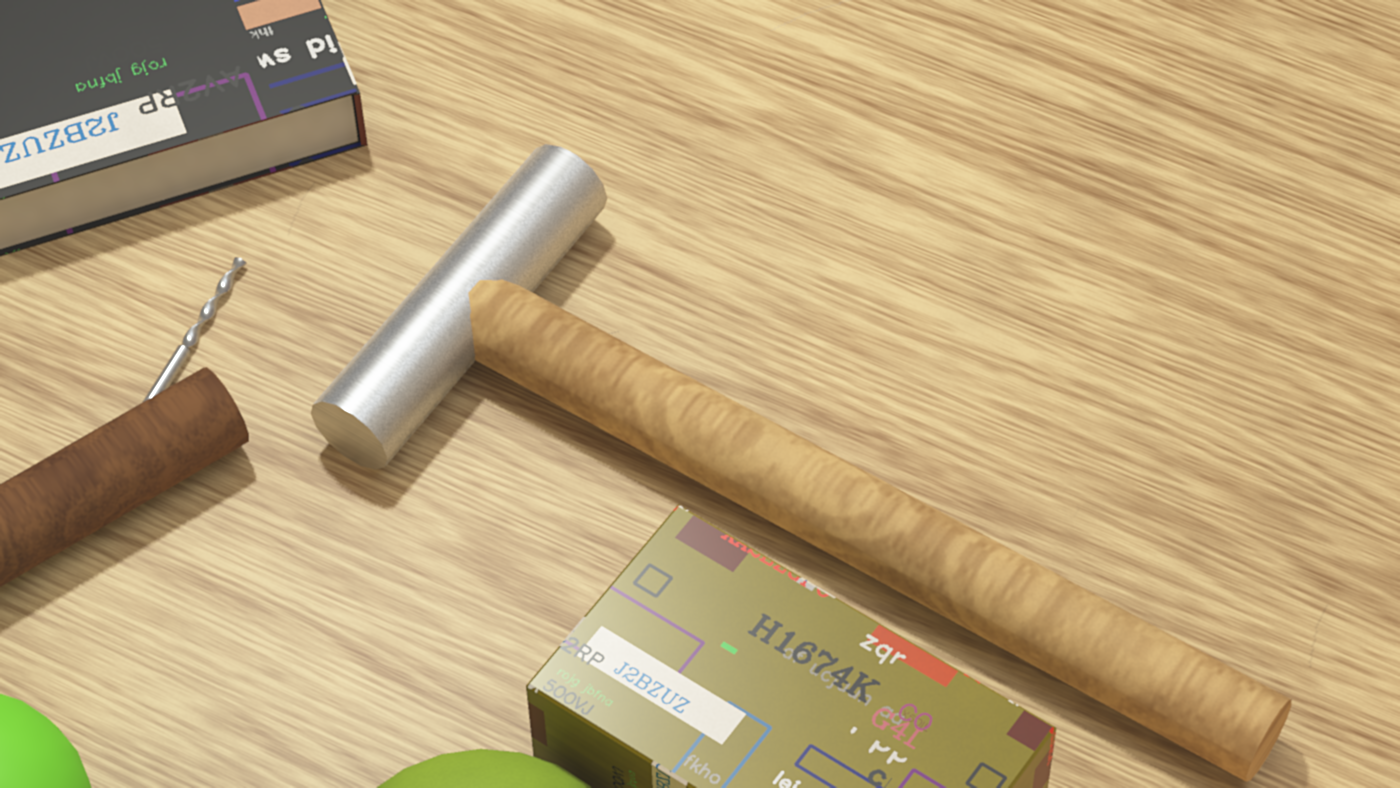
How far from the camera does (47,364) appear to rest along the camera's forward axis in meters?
1.024

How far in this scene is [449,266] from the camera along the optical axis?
101.1 cm

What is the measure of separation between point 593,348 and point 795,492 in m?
0.074

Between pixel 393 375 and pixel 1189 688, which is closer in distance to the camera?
pixel 1189 688

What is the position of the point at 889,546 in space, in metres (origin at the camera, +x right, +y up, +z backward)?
(0.052, -0.042, -0.959)

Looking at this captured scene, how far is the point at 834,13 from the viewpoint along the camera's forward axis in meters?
1.097

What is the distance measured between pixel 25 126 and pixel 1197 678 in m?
0.383

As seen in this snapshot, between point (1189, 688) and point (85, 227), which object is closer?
point (1189, 688)

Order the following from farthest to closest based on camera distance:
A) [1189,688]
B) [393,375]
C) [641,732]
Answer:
1. [393,375]
2. [1189,688]
3. [641,732]

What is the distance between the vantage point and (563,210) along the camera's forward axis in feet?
3.365

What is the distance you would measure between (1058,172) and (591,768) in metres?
0.272

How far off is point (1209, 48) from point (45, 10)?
14.07 inches

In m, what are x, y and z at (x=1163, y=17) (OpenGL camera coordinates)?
(0.144, 0.117, -1.094)

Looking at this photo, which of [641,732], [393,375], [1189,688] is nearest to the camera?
[641,732]

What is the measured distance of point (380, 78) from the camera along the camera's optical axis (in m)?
1.084

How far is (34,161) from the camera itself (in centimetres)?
103.4

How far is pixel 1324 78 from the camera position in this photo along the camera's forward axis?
3.541 feet

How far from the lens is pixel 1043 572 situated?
0.952m

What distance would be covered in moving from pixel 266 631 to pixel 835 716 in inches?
7.31

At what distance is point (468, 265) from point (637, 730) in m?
0.193

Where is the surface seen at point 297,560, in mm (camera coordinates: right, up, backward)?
(-113, -47, -985)

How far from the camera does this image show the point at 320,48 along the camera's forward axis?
3.468 ft

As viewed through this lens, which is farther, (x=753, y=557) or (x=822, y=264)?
(x=822, y=264)
